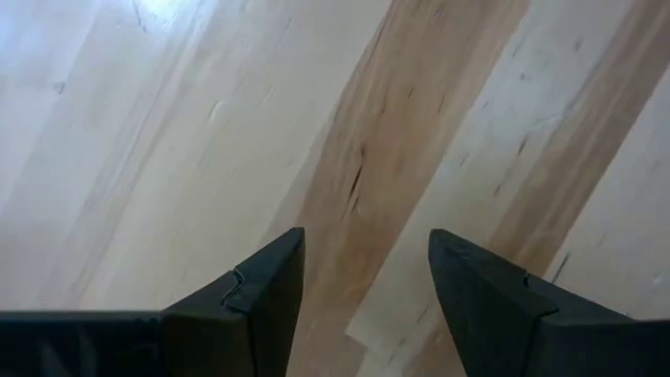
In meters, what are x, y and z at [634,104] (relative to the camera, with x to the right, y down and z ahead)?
(0.092, -0.027, 0.103)

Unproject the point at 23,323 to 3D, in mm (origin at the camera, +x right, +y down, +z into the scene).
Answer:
(-32, 13, 34)

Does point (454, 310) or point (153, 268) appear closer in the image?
point (454, 310)

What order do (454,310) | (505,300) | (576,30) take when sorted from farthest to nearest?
(576,30)
(454,310)
(505,300)

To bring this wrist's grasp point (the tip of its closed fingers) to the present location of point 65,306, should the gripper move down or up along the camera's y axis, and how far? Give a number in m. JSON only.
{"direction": "down", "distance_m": 0.032}

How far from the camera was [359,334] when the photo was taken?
0.117 meters

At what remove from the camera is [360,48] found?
0.419 feet

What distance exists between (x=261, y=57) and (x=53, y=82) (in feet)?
0.371

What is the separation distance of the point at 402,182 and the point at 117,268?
0.126 meters

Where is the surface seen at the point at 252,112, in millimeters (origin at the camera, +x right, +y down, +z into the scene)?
(-34, -32, 137)

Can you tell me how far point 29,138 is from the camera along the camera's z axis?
0.166m

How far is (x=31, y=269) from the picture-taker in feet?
0.517

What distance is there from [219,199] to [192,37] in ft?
0.242

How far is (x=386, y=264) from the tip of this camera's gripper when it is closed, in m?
0.012

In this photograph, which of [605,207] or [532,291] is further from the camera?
[605,207]

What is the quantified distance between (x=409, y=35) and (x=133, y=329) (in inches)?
4.86

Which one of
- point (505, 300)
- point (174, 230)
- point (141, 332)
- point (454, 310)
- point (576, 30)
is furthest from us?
point (174, 230)

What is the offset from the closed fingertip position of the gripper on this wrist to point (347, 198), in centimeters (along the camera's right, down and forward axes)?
(-0.6, -1.7, 1.4)

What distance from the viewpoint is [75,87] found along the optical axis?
16.2cm

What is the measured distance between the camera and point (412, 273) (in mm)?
115

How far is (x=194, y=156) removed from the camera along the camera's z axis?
0.464 feet

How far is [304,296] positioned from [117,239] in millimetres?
89

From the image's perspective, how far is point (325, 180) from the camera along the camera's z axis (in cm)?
12.6

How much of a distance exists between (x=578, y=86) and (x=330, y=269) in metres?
0.102

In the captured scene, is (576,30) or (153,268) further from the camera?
(153,268)

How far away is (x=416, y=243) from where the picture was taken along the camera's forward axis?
0.116 m

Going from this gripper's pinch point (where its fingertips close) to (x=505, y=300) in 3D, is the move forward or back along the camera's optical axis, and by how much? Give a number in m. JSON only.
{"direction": "back", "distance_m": 0.044}
